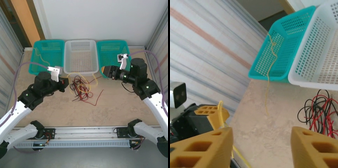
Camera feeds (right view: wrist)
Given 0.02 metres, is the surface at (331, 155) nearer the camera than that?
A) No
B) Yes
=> A) No
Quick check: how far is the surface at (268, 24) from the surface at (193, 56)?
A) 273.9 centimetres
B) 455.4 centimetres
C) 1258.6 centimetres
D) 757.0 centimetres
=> A) 273.9 centimetres
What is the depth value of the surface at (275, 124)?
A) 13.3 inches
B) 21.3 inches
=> B) 21.3 inches
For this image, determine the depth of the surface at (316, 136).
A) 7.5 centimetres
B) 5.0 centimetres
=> A) 7.5 centimetres
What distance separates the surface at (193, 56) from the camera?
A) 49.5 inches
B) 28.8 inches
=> B) 28.8 inches
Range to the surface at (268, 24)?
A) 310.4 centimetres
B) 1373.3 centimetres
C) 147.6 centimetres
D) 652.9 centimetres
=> A) 310.4 centimetres
